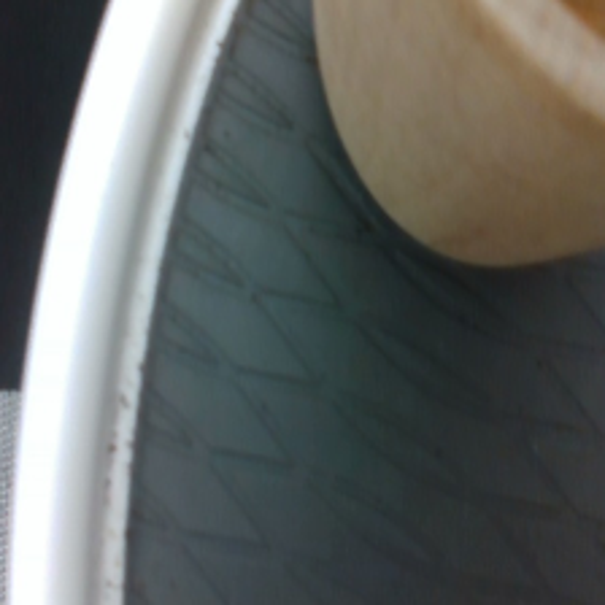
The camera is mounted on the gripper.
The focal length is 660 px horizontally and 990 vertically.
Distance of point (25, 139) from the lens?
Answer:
12in
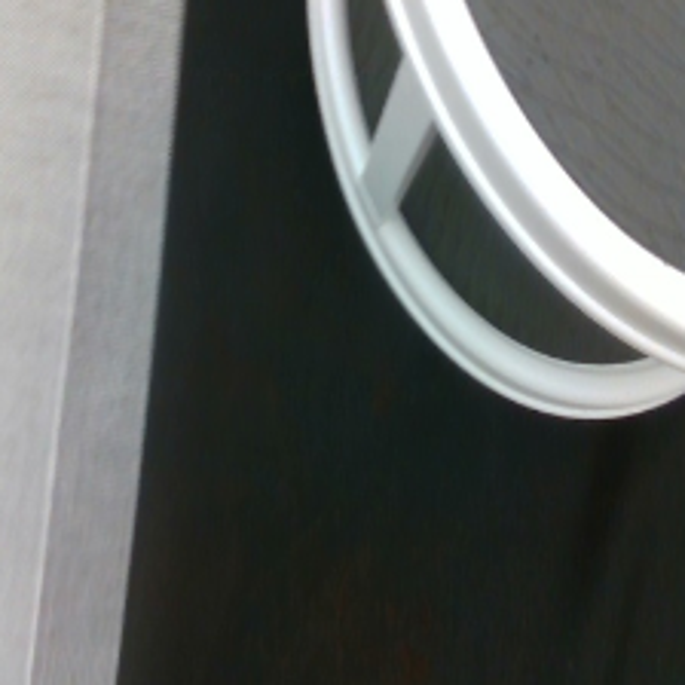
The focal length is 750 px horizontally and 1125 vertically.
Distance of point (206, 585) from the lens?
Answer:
15in
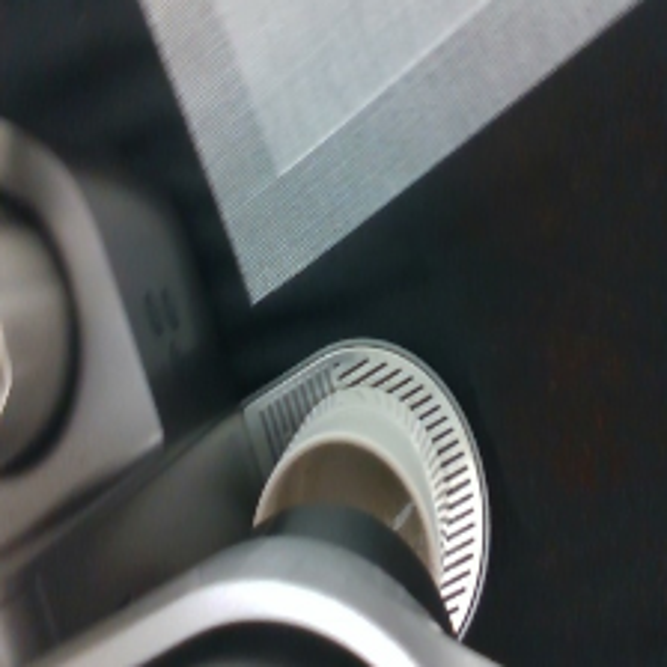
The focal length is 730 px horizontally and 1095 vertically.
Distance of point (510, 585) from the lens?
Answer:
18in
